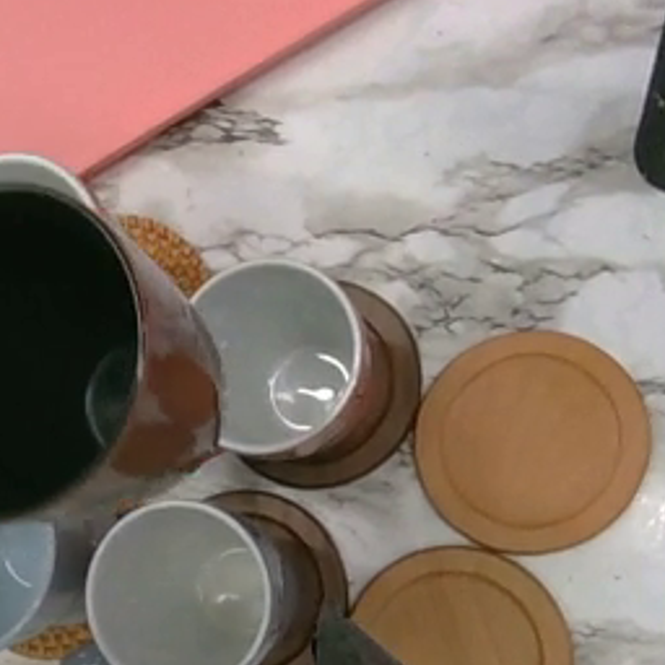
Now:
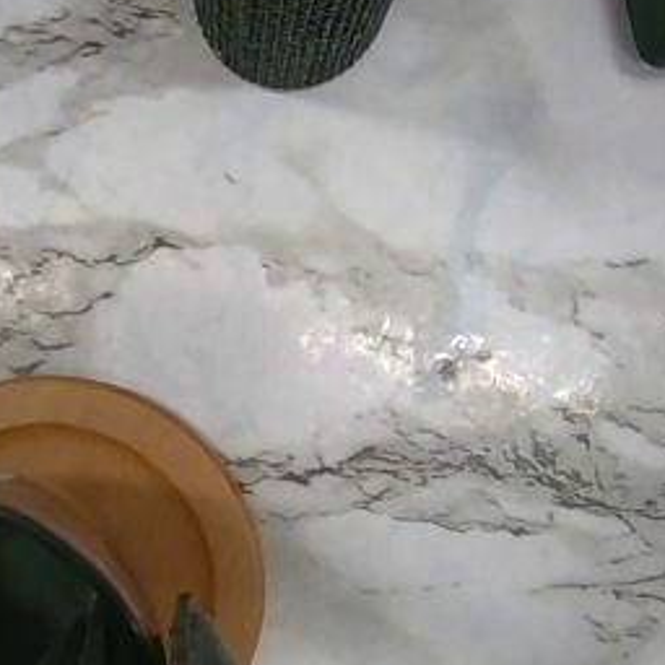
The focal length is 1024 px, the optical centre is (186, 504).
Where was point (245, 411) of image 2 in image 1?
[645, 355]
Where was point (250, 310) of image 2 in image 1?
[652, 303]
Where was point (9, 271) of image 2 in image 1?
[521, 280]
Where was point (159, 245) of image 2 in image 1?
[604, 269]
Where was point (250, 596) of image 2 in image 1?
[642, 449]
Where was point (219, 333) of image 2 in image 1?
[633, 315]
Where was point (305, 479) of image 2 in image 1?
out of view
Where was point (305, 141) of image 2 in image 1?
out of view
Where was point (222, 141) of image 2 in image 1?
[643, 219]
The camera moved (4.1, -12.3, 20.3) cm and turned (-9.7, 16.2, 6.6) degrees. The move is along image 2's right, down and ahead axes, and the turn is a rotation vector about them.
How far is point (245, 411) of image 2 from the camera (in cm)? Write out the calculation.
Match in image 1: (645, 355)
Lens distortion: small
With the camera's turn undone = (645, 355) rotated by (9.7, -16.2, -6.6) degrees = (312, 156)
Parallax in y = 156 - 411 = -255 px
Pixels from centre = 156 - 504 = -348 px
Depth = (focal length * move down - pixels from centre * move ahead) / parallax = (1024 * (-12.3) - (-348) * 20.3) / (-255) = (-12595.2 - (-7064.4)) / (-255) = -5530.8 / (-255) = 21.7 cm
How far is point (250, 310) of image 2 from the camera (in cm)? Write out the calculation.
Match in image 1: (652, 303)
Lens distortion: small
With the camera's turn undone = (652, 303) rotated by (9.7, -16.2, -6.6) degrees = (315, 103)
Parallax in y = 103 - 310 = -207 px
Pixels from centre = 103 - 504 = -401 px
Depth = (focal length * move down - pixels from centre * move ahead) / parallax = (1024 * (-12.3) - (-401) * 20.3) / (-207) = (-12595.2 - (-8140.3)) / (-207) = -4454.9 / (-207) = 21.5 cm
